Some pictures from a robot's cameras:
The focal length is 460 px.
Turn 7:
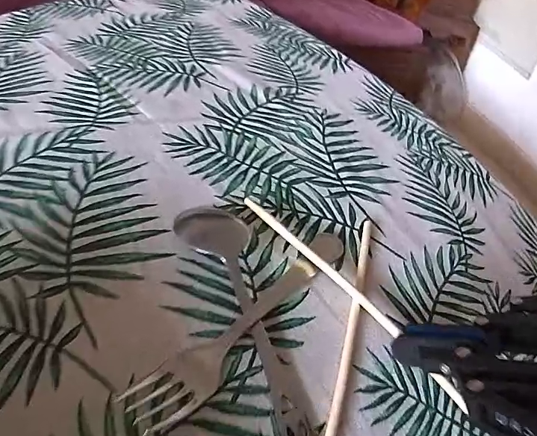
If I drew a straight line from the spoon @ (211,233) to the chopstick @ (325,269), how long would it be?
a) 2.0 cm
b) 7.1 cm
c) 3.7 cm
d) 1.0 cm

b)

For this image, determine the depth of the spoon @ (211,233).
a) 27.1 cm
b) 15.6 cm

a)

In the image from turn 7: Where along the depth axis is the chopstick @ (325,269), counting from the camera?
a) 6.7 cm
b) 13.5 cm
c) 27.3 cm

c)

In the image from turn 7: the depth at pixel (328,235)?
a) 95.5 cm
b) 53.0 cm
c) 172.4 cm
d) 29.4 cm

d)

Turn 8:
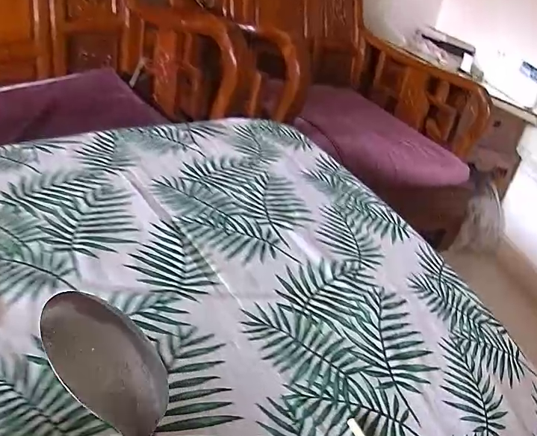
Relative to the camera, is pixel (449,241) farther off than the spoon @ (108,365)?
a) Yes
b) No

a)

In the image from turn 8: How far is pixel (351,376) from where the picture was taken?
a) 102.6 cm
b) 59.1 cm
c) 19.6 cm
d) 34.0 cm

d)

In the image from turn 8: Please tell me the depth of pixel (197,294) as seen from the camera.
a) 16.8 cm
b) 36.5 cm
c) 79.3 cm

b)

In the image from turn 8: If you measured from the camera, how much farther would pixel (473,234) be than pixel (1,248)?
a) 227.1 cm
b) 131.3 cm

b)

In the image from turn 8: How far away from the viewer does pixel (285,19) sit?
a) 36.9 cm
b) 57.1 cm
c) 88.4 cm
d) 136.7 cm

d)

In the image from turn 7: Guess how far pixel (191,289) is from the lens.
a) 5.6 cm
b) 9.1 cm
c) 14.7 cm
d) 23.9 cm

d)

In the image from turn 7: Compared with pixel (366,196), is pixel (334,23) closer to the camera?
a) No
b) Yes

a)

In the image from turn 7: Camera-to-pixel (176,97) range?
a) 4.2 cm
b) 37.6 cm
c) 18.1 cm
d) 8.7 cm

b)

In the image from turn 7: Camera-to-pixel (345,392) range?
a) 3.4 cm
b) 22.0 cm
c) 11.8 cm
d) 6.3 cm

b)

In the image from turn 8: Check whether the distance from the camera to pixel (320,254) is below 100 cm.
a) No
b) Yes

b)

